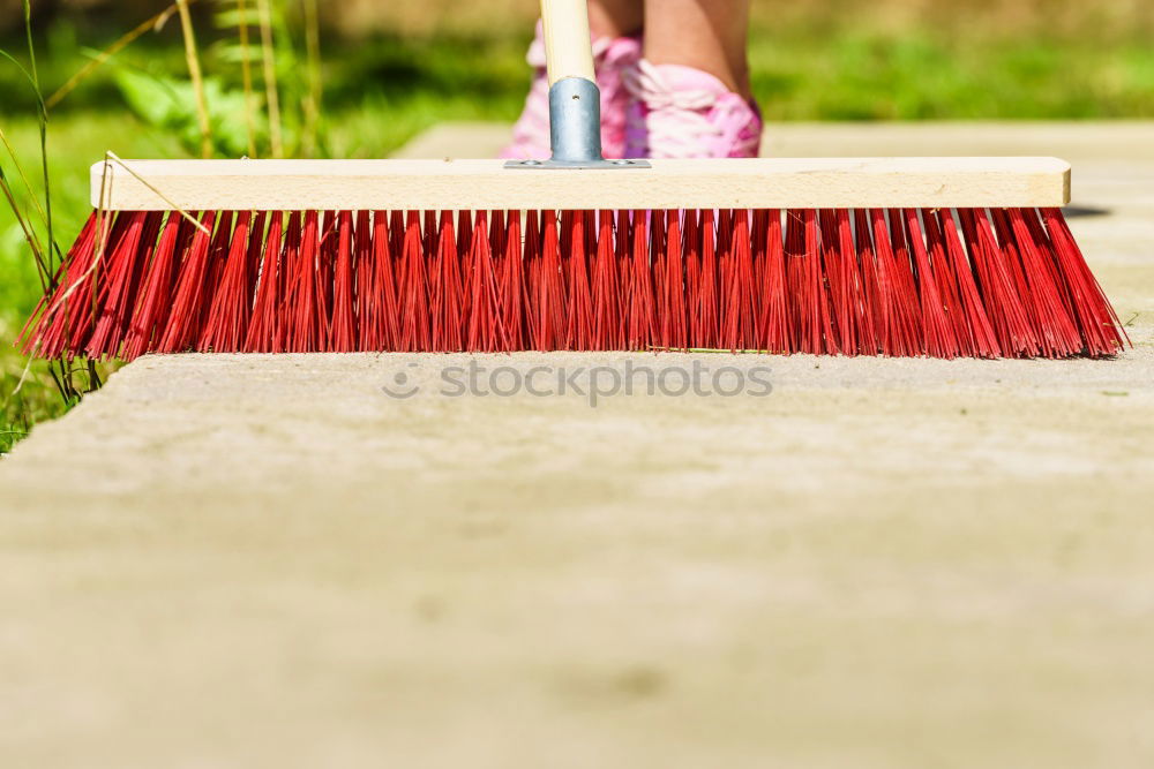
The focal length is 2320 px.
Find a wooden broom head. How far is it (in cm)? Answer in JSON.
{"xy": [584, 185], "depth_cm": 142.5}
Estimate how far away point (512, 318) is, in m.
1.416
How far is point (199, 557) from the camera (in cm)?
106.5
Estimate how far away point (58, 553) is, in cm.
106.5
